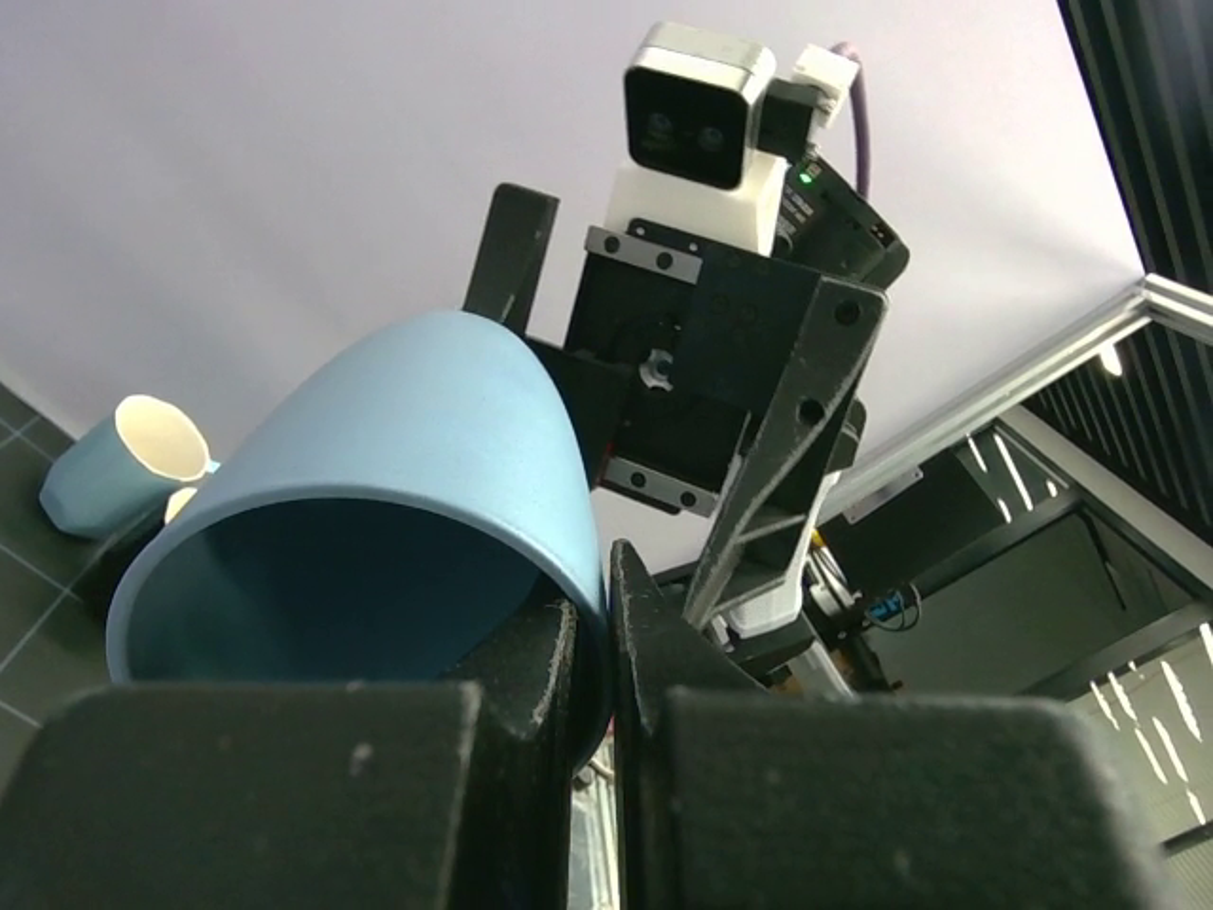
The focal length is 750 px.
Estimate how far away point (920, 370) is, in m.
0.817
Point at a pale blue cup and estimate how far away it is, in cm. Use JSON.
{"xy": [355, 582], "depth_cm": 16.0}
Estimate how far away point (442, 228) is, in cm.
67.6
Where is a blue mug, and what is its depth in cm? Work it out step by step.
Location: (124, 469)
Edges: (91, 430), (151, 511)
Apparent size = √((151 − 91)² + (511 − 430)²) = 101 px
Actual size ≈ 7.5 cm
Depth = focal length × actual size ÷ apparent size = 750 × 7.5 ÷ 101 = 55.7 cm
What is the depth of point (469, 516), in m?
0.099
